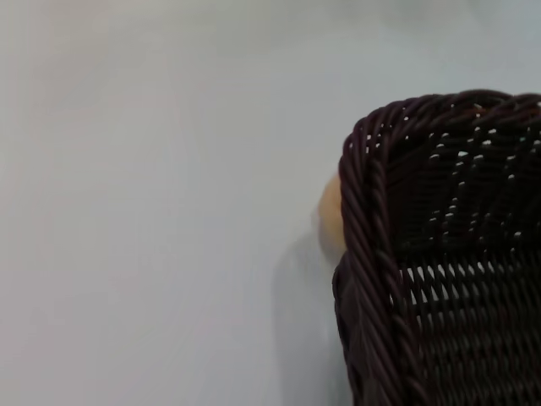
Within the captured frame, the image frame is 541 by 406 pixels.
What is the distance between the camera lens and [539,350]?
0.314 m

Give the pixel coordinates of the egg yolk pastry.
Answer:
(330, 221)

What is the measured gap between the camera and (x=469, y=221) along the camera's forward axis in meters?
0.331

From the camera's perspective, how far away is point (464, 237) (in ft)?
1.112
